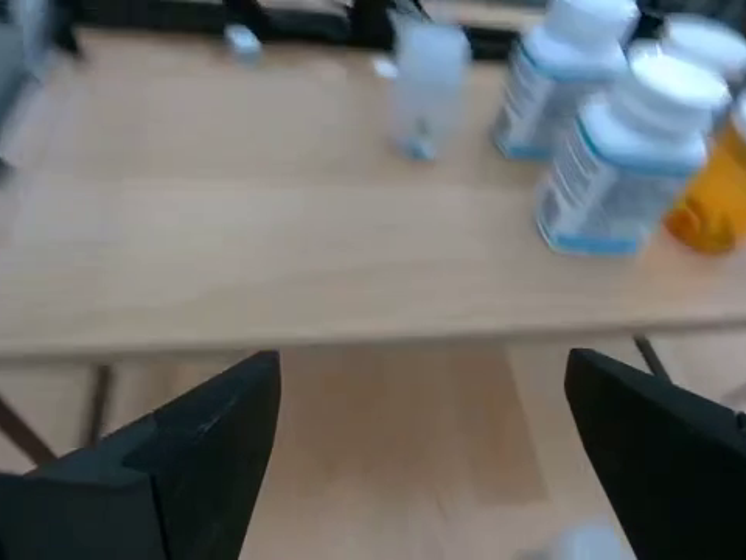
Width across the white bottle at [631, 153], please. Answer in centimetres.
Answer: Roughly 5.2 cm
what is distance of the white bottle at [631, 153] to the camera
Answer in centimetres.
Answer: Roughly 19.3 cm
